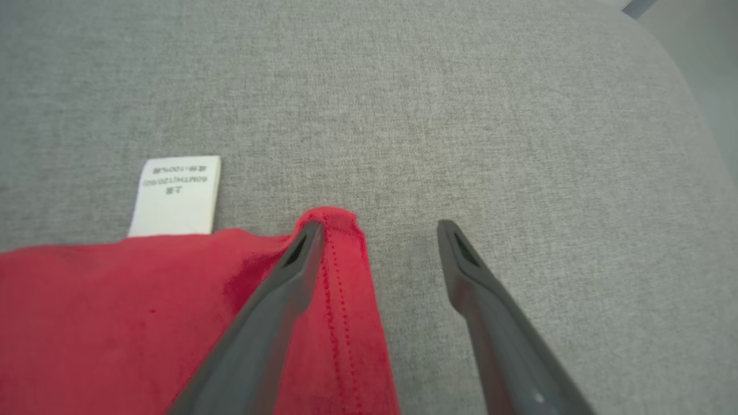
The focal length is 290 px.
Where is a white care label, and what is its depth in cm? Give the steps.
Pixel: (176, 196)
Endpoints: (136, 197), (217, 194)
Size in pixels = sqrt((217 - 136)^2 + (197 - 194)^2) = 81 px
Physical size ≈ 2.8 cm
Depth = focal length * physical size / size in pixels = 290 * 2.8 / 81 = 10.0 cm
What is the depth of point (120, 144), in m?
0.103
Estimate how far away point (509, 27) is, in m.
0.161
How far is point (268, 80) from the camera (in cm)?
12.1
